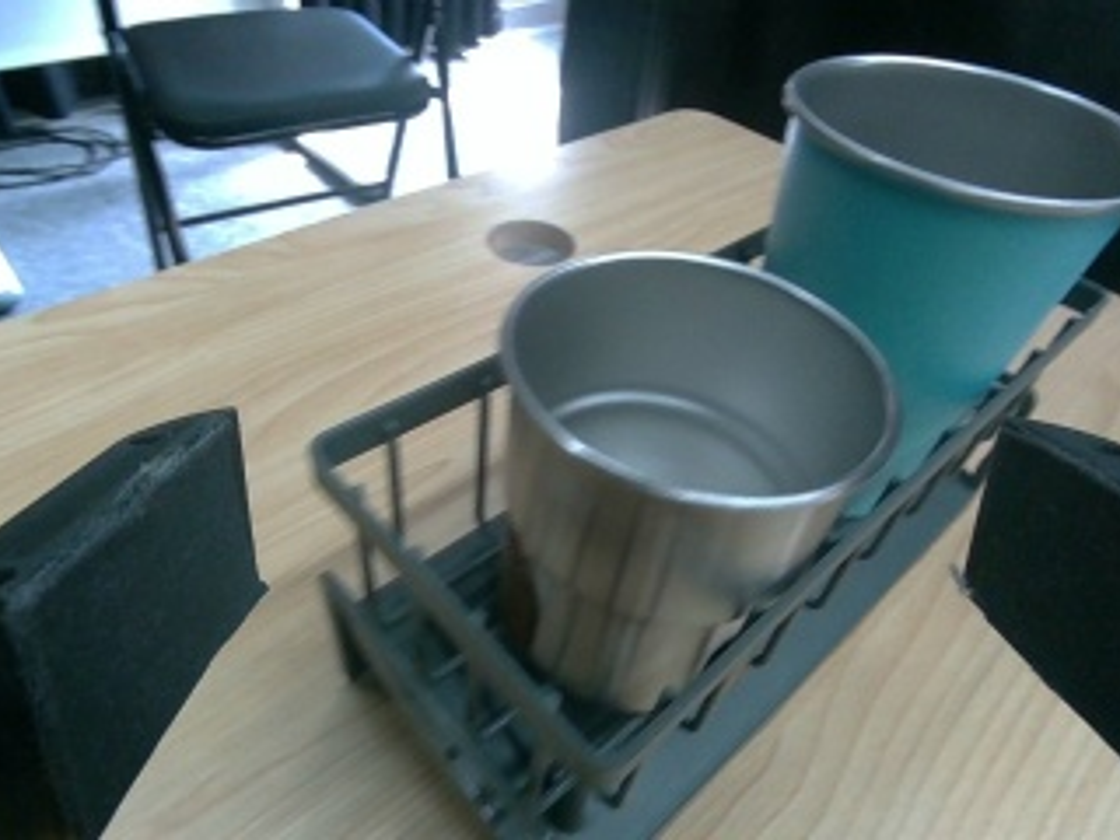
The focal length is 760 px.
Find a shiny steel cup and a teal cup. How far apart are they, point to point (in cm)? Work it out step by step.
Shiny steel cup: pixel (701, 418), depth ≈ 19.1 cm
Teal cup: pixel (922, 253), depth ≈ 16.3 cm
Difference in the image plane ≈ 5.5 cm
Depth difference = 19.1 - 16.3 = 2.8 cm
Distance = sqrt(difference in the image plane^2 + depth difference^2) = sqrt(5.5^2 + 2.8^2) = 6.2 cm
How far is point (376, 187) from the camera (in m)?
1.52
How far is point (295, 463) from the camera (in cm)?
29.3
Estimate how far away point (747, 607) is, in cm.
14.8
